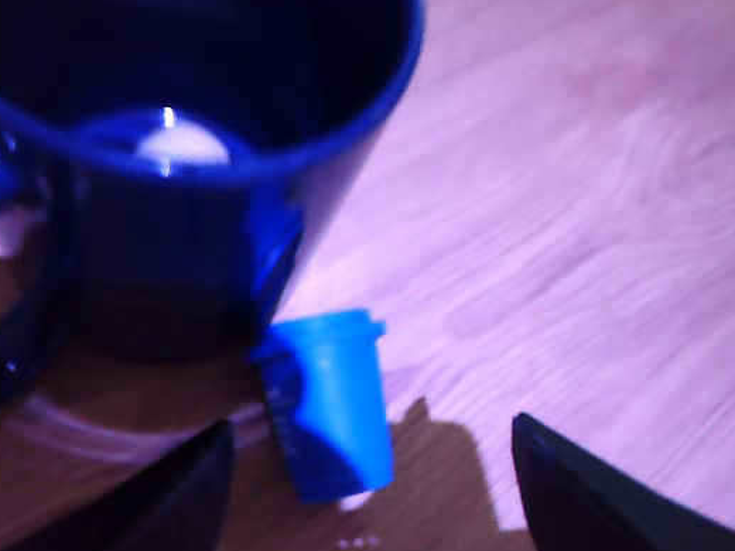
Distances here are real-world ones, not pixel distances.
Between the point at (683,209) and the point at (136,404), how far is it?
20.7 cm
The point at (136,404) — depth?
15.9 cm
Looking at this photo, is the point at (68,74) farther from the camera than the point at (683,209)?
No
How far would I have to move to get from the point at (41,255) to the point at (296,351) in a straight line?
5.7 cm
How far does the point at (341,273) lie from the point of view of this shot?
19.3 cm
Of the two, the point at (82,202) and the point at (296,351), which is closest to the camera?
The point at (82,202)
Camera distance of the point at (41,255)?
11.4 cm
